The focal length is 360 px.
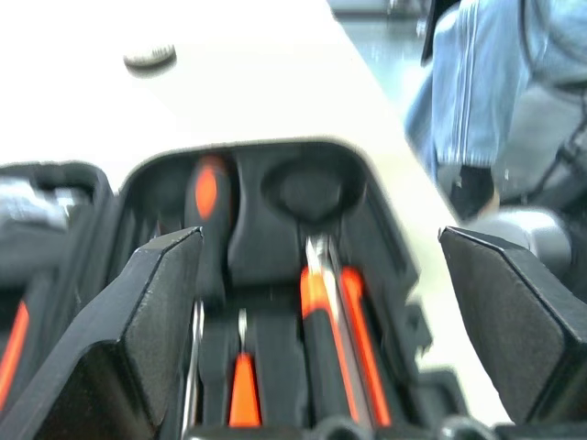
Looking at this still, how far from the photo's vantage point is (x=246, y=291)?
172 millimetres

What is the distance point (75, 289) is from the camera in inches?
6.40

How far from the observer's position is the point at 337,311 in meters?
0.160

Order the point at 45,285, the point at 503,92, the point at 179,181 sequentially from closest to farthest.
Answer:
the point at 45,285
the point at 179,181
the point at 503,92

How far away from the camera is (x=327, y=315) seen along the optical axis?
0.158 meters

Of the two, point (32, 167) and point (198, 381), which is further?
point (32, 167)

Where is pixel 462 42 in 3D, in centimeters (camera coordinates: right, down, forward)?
(45.9, -48.7, 97.5)

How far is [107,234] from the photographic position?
182 millimetres

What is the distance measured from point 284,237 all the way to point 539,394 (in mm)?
133

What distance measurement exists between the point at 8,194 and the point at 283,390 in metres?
0.194

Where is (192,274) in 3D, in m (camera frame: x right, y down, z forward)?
(-0.026, 0.014, 0.094)

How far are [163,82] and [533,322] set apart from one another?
13.20 inches

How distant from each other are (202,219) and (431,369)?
0.127 metres

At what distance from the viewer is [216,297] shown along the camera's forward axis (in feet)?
0.542

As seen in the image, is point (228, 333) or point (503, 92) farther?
point (503, 92)

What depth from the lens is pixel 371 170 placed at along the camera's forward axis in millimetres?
207

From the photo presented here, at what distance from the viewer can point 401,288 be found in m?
0.159

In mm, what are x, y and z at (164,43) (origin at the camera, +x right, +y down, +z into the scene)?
(-134, -185, 373)

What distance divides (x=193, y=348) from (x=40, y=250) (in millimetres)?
98

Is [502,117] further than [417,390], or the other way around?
[502,117]

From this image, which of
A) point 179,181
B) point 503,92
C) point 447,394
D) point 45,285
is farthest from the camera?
point 503,92

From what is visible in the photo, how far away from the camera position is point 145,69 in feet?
1.100
